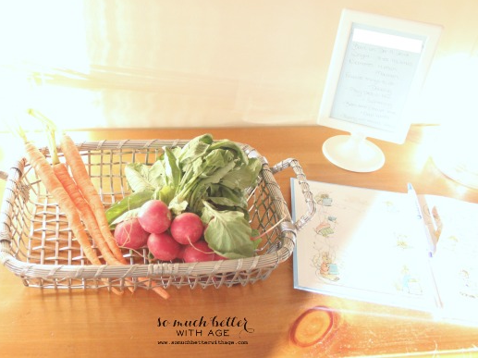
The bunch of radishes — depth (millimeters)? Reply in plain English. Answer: Estimated at 917 millimetres.
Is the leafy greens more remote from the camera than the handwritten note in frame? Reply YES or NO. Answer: NO
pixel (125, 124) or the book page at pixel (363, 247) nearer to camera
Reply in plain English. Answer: The book page at pixel (363, 247) is in front.
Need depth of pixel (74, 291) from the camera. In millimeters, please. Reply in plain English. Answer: Roughly 924 millimetres.
